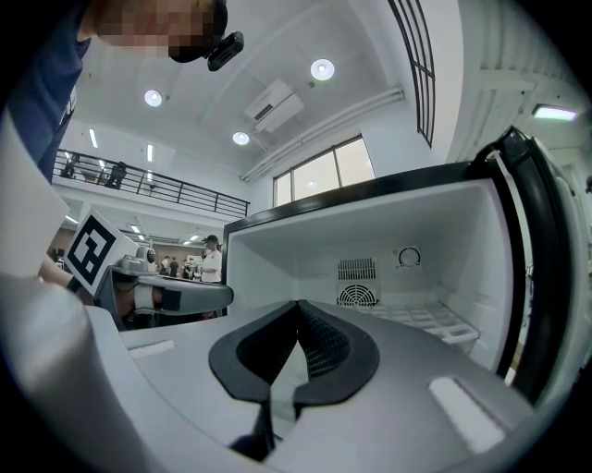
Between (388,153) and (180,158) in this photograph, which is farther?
(180,158)

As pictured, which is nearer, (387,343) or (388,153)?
(387,343)

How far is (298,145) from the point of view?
11.777 feet

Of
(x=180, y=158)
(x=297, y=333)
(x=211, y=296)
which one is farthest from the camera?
(x=180, y=158)

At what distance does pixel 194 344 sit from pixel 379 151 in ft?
11.509

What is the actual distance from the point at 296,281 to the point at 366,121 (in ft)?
13.278

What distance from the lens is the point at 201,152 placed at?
3573mm

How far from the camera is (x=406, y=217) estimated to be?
14.5 centimetres

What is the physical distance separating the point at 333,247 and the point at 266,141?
4.855m

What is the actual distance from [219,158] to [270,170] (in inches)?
71.44

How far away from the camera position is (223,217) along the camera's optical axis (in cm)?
439.0

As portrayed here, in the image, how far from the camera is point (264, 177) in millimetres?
4899

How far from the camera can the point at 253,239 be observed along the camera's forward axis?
0.246 m

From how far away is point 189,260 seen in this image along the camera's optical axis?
4.364m

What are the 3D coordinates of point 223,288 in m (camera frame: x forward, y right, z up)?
(0.139, -0.083, -0.060)

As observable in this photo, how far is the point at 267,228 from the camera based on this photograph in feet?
0.653

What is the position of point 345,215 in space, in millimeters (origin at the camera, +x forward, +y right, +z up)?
(148, 51, 21)
